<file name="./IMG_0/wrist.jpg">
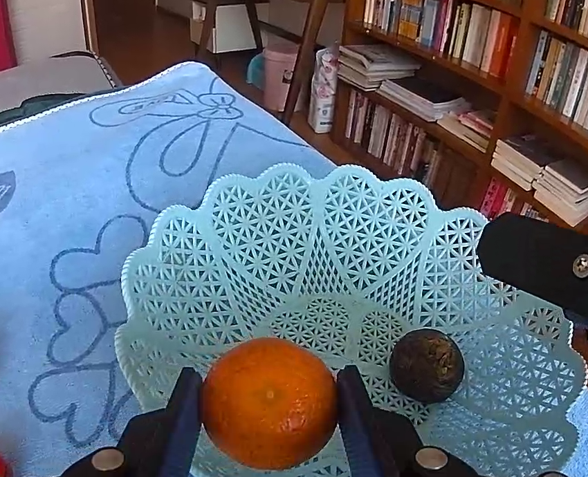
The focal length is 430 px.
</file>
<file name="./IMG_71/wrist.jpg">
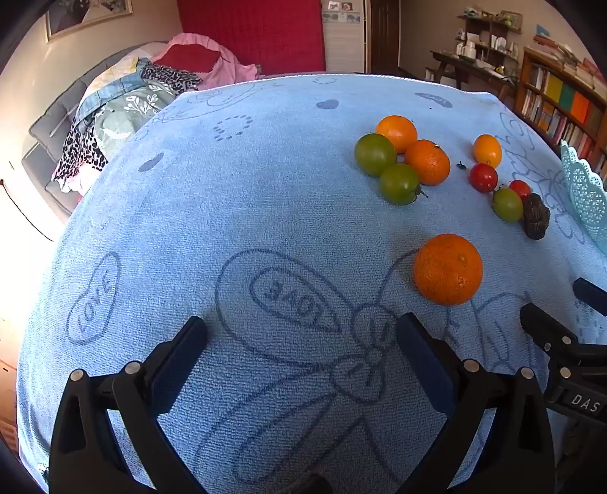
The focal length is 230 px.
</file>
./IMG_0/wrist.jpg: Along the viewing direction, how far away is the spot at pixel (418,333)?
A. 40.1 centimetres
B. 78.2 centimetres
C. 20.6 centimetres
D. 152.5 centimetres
C
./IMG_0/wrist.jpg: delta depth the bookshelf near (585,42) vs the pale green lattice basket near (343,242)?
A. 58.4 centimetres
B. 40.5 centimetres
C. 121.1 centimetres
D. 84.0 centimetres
A
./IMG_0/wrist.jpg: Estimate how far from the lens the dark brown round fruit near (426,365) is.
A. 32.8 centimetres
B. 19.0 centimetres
B
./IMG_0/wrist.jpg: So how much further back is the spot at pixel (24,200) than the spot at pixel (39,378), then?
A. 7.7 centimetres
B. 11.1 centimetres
B
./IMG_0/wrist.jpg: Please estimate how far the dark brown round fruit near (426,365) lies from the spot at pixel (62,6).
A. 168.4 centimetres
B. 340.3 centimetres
B
